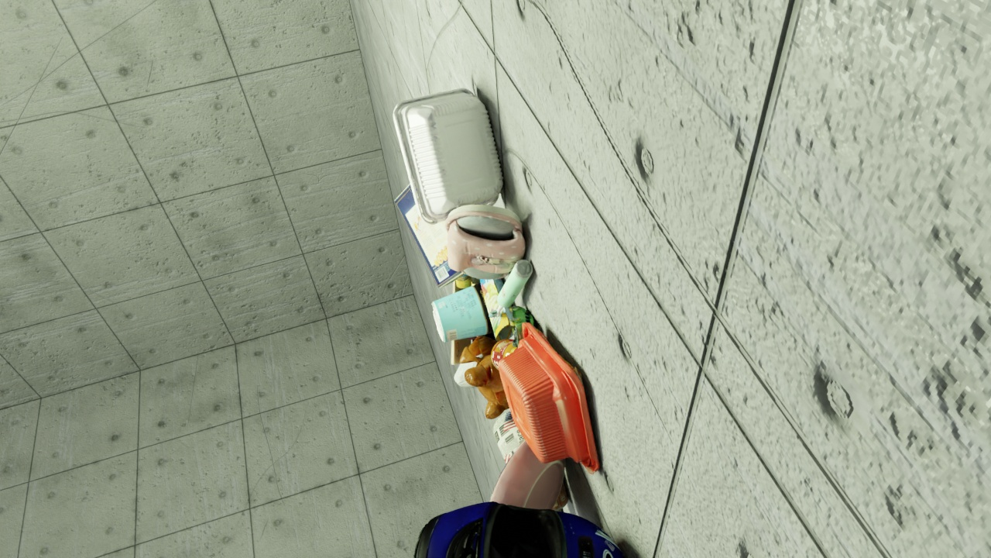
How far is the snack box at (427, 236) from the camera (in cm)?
121.7
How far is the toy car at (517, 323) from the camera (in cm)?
106.1
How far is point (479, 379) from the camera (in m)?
1.286
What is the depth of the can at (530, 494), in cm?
117.6
